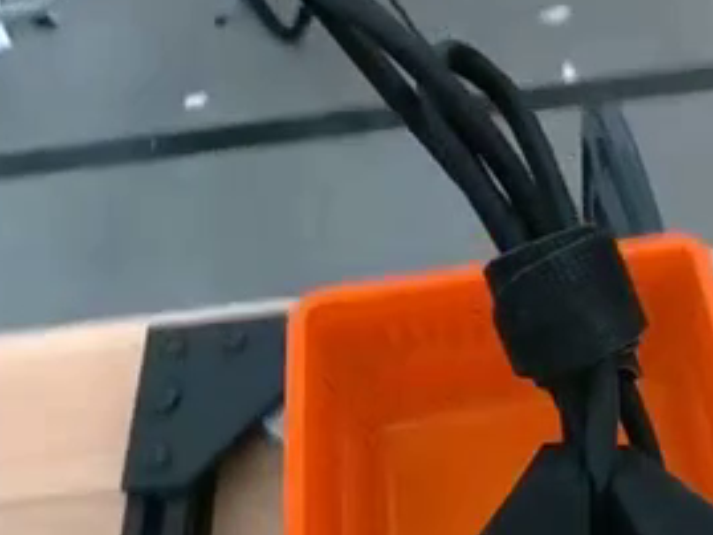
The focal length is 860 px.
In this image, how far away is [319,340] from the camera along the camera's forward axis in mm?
237

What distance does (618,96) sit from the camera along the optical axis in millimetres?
1558

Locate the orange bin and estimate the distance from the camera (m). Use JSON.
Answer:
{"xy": [459, 467], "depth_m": 0.254}

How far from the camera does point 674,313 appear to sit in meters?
0.227

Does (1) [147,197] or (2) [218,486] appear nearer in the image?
(2) [218,486]

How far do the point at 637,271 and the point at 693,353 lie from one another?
0.088 feet

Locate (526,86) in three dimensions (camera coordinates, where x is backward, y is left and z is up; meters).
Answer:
(-1.632, -0.325, 0.344)

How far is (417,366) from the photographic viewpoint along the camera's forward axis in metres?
0.251

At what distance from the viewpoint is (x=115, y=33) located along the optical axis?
200.5cm

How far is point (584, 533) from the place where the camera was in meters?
0.075

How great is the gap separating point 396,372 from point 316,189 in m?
1.353

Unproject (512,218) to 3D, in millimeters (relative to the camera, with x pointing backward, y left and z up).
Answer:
(-108, -20, 6)

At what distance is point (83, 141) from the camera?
5.960 feet

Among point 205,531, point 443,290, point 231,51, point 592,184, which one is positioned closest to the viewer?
point 443,290

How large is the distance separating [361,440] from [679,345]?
0.095m

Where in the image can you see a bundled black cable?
(552, 308)

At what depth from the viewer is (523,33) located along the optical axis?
5.642 ft

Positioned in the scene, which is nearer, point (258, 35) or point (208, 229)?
point (208, 229)

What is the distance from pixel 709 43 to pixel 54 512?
62.60 inches
